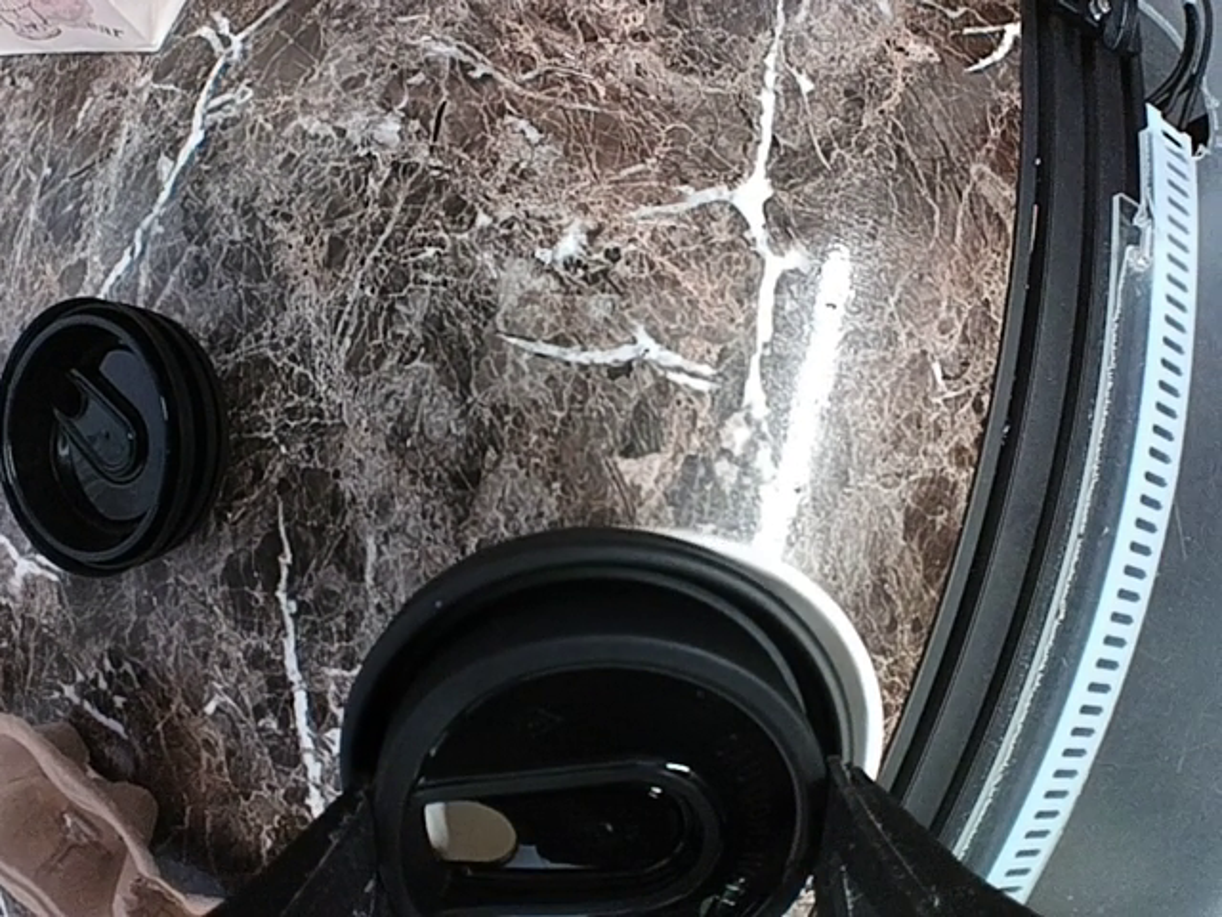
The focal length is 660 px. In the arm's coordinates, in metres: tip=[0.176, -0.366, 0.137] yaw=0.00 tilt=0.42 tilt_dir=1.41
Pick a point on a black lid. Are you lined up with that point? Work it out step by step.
Black lid: pixel (111, 425)
Spot straight below the gripper: (611, 808)
Offset right in the picture: about -0.157 m
Offset up in the picture: about 0.069 m
Picture right, in the arm's axes = (cos(yaw), sin(yaw)) = (cos(0.00), sin(0.00)) = (1.000, 0.000)
Picture up, in the arm's axes = (-sin(yaw), cos(yaw)) = (0.000, 1.000)
Move = offset right * picture right + offset up * picture up = -0.157 * (1.000, 0.000) + 0.069 * (0.000, 1.000) = (-0.157, 0.069) m
Target = tip + move = (0.176, -0.366) + (-0.157, 0.069) = (0.019, -0.297) m
Length of the move = sqrt((-0.157)^2 + 0.069^2) = 0.171 m
Lined up (within 0.02 m)? 0.171 >= 0.02, so no
